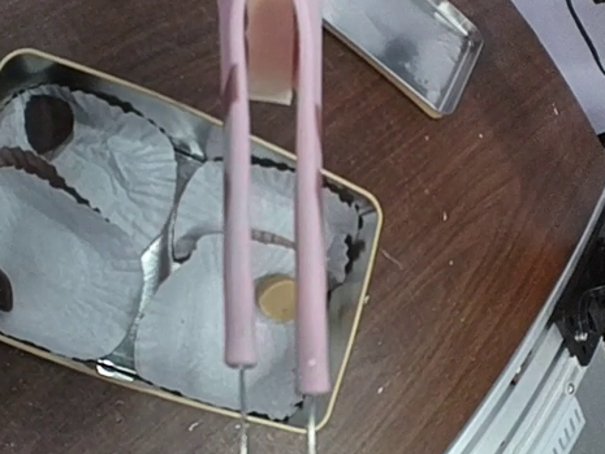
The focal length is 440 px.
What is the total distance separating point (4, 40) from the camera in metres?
0.196

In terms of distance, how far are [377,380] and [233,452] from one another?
0.095 m

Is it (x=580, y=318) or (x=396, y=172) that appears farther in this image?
(x=580, y=318)

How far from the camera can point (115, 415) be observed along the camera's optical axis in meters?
0.183

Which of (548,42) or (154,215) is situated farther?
(548,42)

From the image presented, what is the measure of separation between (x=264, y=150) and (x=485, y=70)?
0.870 feet

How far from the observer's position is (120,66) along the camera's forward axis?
0.222 meters

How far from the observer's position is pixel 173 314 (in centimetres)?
19.4

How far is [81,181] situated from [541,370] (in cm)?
35.3

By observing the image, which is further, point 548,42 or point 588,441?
point 548,42

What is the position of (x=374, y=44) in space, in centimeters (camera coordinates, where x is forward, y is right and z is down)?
(30.2, 5.3, -13.4)

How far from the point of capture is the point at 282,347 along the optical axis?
218mm

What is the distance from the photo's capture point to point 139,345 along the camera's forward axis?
184mm

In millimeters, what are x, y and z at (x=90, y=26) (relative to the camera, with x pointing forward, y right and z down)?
(219, -121, -120)

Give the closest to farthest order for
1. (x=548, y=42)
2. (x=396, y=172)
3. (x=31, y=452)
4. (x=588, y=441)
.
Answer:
(x=31, y=452) → (x=396, y=172) → (x=588, y=441) → (x=548, y=42)

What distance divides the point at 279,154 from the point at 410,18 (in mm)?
215

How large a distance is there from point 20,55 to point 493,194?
1.057 ft

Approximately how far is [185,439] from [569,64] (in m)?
0.550

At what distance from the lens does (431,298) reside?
0.901 ft

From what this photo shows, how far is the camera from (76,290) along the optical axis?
184 mm

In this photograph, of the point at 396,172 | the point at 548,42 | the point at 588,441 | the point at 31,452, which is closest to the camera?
the point at 31,452

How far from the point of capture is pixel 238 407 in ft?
0.648

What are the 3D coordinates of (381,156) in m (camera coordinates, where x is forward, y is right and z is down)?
(0.282, 0.052, -0.046)
